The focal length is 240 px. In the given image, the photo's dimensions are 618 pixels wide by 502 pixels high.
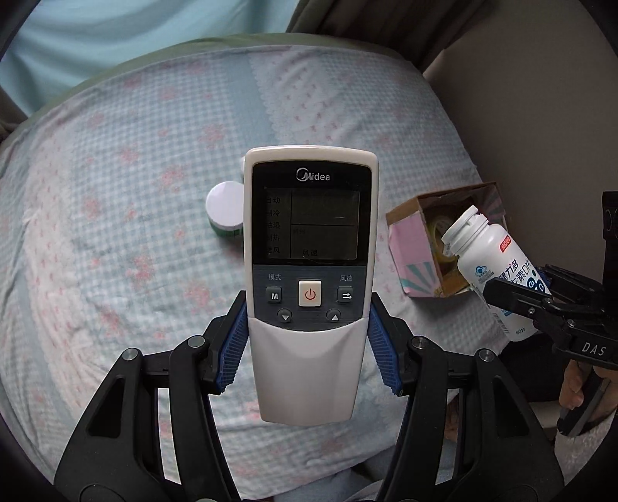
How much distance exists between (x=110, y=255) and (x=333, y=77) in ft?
2.017

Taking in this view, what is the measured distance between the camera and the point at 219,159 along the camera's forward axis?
0.378 metres

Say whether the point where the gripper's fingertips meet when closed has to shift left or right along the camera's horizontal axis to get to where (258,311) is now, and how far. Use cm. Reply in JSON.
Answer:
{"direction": "left", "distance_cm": 2.2}

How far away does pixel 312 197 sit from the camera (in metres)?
0.092

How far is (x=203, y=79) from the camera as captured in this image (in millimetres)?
398

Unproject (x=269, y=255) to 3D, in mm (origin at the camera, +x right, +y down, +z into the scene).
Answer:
(-16, 7, 95)

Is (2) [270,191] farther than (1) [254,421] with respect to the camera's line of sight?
No

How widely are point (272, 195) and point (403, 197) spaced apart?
44.0 cm

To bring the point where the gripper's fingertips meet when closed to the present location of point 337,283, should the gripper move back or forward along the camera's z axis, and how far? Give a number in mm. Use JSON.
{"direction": "back", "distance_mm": 33}

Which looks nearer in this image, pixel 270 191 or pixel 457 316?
pixel 270 191

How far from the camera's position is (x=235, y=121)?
0.400m

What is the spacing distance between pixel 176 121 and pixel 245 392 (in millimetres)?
494

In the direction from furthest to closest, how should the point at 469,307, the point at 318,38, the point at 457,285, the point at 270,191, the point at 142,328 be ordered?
the point at 318,38 → the point at 469,307 → the point at 457,285 → the point at 142,328 → the point at 270,191

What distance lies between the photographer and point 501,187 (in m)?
0.660

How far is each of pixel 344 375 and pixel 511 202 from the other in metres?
0.920

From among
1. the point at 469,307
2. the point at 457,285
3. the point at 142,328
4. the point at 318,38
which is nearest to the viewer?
the point at 142,328

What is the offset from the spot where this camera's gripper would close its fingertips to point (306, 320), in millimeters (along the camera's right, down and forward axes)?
(-1, 1, -32)

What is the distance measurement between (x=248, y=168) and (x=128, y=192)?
368 mm

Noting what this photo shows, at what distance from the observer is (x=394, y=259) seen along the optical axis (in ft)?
1.409

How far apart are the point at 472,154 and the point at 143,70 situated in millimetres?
1101

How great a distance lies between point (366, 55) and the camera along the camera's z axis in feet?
1.800

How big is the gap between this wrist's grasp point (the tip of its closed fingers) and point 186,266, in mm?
274

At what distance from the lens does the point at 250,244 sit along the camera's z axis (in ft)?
0.309

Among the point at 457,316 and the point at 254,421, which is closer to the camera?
the point at 254,421

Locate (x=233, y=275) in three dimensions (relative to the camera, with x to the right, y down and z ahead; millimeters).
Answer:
(-116, 58, 349)

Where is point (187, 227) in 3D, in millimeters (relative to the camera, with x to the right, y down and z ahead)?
(-192, -15, 341)

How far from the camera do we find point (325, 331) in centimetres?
10.0
